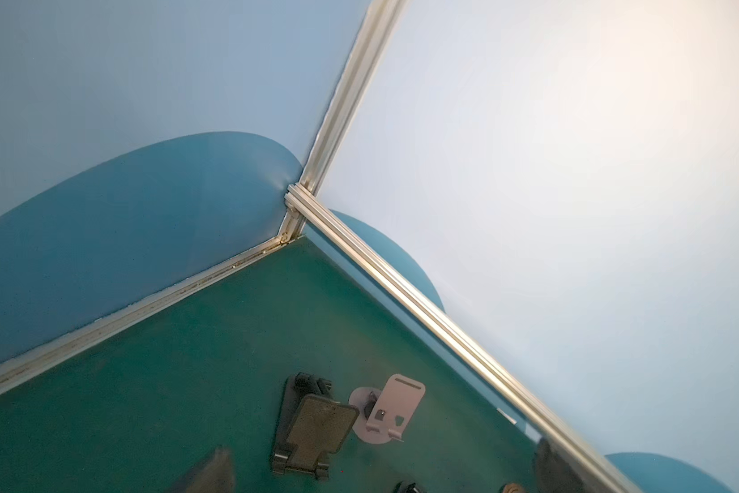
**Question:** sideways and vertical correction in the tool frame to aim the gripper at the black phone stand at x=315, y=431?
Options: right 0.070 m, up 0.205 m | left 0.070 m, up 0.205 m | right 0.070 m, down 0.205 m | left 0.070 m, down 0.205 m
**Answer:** left 0.070 m, down 0.205 m

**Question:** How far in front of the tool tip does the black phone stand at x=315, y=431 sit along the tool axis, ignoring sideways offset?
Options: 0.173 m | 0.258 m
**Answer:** 0.173 m

